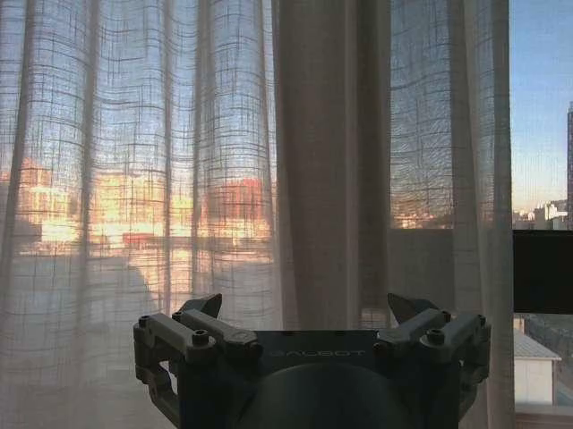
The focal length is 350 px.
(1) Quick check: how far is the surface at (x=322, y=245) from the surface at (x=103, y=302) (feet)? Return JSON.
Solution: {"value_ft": 2.9}
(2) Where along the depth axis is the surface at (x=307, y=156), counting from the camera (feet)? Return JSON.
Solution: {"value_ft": 4.5}
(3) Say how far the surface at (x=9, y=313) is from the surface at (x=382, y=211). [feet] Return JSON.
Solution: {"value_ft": 4.4}
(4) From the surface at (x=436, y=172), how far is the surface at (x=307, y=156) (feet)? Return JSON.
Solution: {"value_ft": 1.5}
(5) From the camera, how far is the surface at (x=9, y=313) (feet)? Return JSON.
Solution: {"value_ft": 4.0}
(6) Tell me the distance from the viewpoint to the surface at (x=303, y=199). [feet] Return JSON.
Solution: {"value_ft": 4.5}
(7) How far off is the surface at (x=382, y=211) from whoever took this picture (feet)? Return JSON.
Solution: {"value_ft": 4.0}
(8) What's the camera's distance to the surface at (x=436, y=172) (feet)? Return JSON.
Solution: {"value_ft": 3.9}
